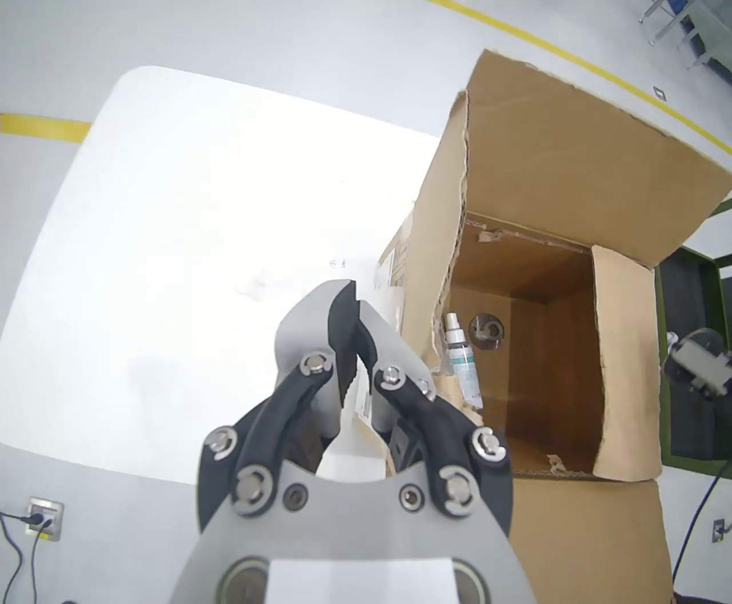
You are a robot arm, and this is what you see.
Tell me how far into the scene pixel (425,13) sits, measured from the camera. (in inches) -> around 56.8 in
Find the real distance, not the image one, between pixel (480,364) and pixel (425,13). (in inches) -> around 80.8 in
What depth would a depth sensor at the camera report for pixel (543,362) in inches? -> around 17.0 in
